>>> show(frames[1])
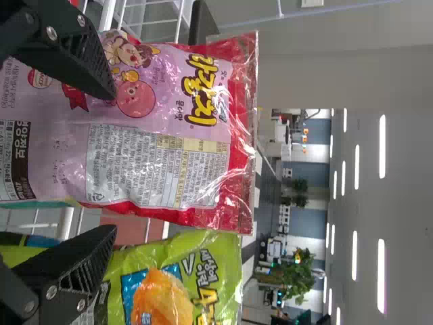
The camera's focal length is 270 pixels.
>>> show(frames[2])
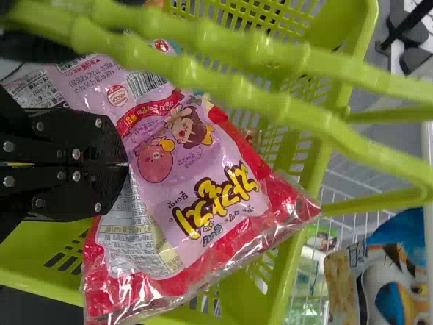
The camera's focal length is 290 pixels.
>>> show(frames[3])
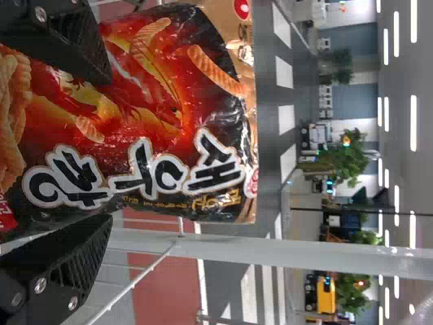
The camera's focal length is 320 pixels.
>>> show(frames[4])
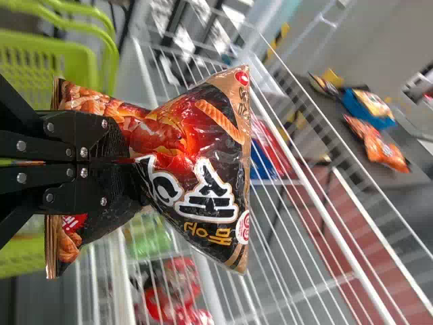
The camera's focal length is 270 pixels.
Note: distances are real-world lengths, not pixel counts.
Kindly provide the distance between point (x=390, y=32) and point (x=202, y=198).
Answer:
193.2 centimeters.
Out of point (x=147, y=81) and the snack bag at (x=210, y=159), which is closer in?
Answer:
The snack bag at (x=210, y=159).
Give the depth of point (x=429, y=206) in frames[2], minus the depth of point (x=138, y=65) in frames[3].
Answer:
4.7 centimeters.
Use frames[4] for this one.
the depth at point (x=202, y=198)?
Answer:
16.0 centimeters.
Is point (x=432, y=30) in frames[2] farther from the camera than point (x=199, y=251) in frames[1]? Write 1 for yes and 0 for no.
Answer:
1
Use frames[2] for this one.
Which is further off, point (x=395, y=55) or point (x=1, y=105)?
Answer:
Point (x=395, y=55).
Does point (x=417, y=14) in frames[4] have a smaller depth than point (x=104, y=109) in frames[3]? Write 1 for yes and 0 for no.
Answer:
0
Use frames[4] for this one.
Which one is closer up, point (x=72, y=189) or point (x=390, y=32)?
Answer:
Point (x=72, y=189).
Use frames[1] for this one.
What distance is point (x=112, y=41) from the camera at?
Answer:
18.5 centimeters.
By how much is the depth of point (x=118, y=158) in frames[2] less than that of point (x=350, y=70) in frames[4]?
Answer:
159.9 centimeters.
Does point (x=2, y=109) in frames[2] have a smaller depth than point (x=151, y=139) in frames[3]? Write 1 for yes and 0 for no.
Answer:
1
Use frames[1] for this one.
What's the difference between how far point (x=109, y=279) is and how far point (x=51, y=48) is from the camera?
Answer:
8.1 centimeters.
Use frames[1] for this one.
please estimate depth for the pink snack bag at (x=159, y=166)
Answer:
18.8 centimeters.
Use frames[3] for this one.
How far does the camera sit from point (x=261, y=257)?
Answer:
24.2 centimeters.
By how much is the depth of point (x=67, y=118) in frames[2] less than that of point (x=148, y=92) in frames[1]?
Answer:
6.3 centimeters.
